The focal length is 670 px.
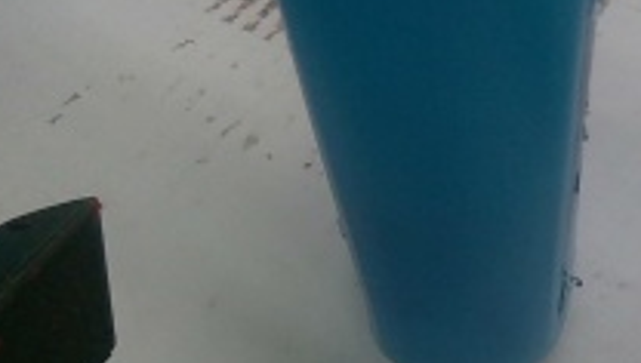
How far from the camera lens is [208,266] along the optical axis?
0.210m

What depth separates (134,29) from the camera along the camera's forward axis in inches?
11.83

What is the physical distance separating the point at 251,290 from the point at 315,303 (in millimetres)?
21

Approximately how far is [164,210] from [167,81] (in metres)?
0.066

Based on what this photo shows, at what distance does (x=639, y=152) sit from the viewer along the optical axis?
20.0 cm

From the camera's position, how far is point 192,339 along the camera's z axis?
195 millimetres

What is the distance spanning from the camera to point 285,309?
0.637 feet

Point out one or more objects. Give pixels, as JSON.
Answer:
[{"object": "bottle", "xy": [432, 78]}]

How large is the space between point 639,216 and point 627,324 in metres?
0.035

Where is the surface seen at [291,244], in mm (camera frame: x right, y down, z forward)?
(-9, 20, 208)

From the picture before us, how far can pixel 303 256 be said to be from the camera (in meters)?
0.204

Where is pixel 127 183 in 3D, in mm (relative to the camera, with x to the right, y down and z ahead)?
(-67, 1, 241)

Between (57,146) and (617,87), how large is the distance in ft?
0.674

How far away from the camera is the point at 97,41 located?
11.86 inches

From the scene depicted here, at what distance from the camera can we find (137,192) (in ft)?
0.777
